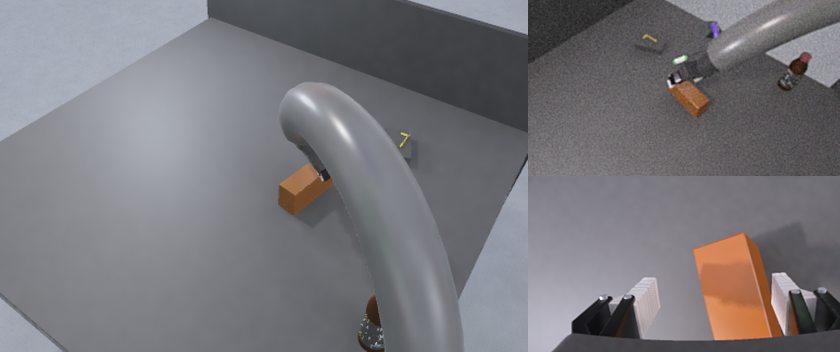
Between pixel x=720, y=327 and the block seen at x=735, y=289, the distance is 3 centimetres.
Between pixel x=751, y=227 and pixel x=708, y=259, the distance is 8 centimetres.
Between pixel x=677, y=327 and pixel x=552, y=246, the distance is 28 centimetres.
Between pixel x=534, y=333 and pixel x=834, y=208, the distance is 52 centimetres.
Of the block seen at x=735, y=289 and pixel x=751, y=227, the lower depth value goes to the block seen at x=735, y=289.
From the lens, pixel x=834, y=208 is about 21 centimetres away.
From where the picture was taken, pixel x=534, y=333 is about 41 centimetres away.
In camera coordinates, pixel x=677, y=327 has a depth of 27 centimetres.
